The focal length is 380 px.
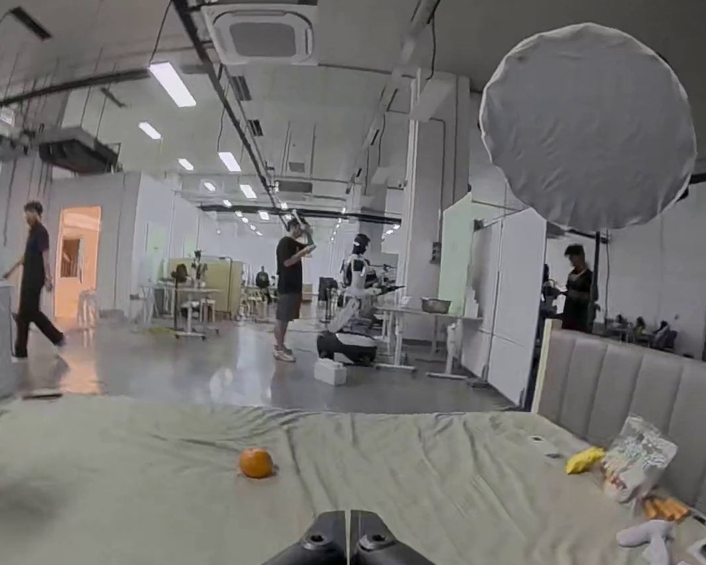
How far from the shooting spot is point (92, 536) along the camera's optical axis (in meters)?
0.425

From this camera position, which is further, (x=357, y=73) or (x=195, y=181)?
(x=195, y=181)

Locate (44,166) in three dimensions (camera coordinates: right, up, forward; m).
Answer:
(-6.197, 2.698, 5.915)

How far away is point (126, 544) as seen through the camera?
43.5 centimetres

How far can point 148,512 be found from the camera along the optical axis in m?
0.536

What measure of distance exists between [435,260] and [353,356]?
2.850 m

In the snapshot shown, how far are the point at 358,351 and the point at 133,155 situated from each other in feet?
22.110

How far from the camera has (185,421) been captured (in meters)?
1.006

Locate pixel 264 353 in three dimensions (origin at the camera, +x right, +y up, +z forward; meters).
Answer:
(-1.165, -0.916, 4.843)

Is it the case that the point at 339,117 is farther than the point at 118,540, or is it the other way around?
the point at 339,117

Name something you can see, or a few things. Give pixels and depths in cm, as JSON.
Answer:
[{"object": "bed", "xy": [92, 534], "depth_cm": 43.3}]

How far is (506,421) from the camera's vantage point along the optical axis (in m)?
1.250

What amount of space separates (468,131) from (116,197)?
6786mm

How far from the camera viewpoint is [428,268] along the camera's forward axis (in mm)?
6412

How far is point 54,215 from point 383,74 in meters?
7.063

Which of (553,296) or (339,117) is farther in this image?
(339,117)

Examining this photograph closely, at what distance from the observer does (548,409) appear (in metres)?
1.281

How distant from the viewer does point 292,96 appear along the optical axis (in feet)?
25.341
